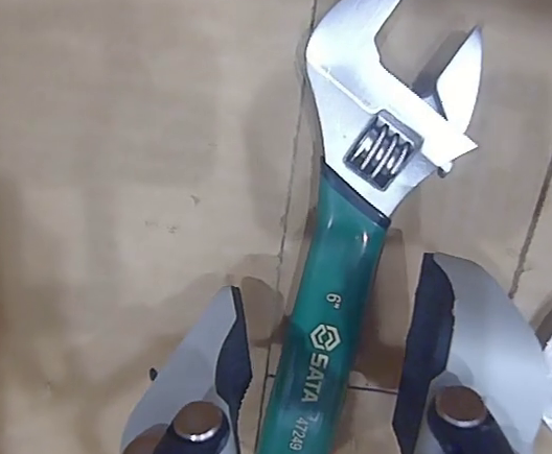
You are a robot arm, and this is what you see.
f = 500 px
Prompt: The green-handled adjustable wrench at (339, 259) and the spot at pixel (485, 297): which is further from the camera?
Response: the green-handled adjustable wrench at (339, 259)

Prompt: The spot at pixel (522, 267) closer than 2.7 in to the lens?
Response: no

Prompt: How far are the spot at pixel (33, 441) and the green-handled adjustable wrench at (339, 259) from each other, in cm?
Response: 11.4 cm

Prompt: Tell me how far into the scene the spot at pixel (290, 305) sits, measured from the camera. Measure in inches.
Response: 5.5 in

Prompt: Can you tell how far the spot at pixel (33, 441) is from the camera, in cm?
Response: 15.6 cm

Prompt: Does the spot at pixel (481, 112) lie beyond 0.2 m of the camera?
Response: no

